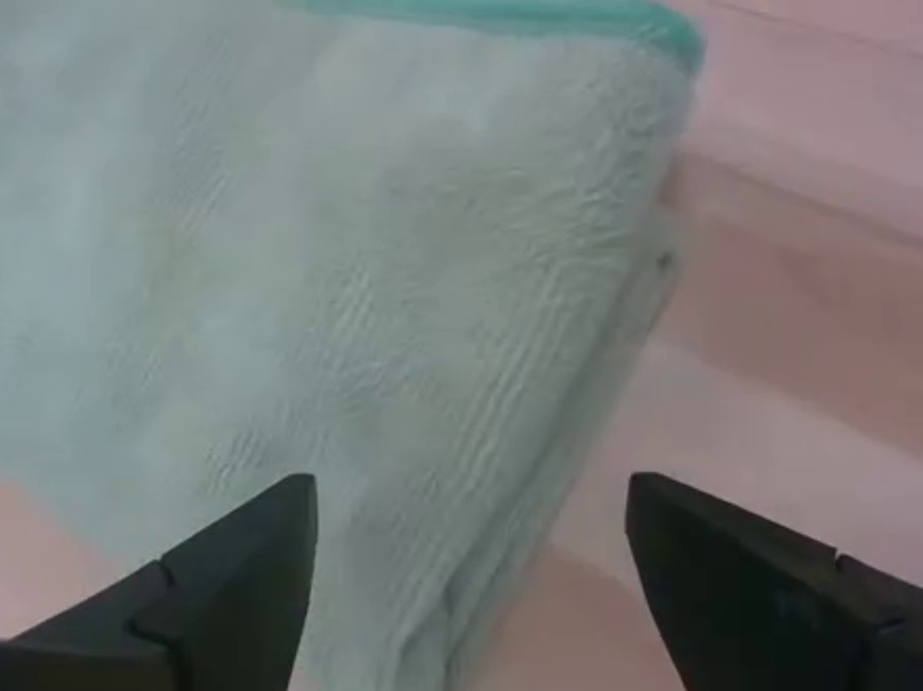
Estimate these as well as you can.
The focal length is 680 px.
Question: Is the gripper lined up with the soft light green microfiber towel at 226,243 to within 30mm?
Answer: No

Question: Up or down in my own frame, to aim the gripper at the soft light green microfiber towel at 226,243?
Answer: In the end effector's frame, the vertical direction toward the soft light green microfiber towel at 226,243 is up.

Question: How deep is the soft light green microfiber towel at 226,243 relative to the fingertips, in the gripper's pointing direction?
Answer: The along-axis distance from the fingertips to the soft light green microfiber towel at 226,243 works out to 2.6in.

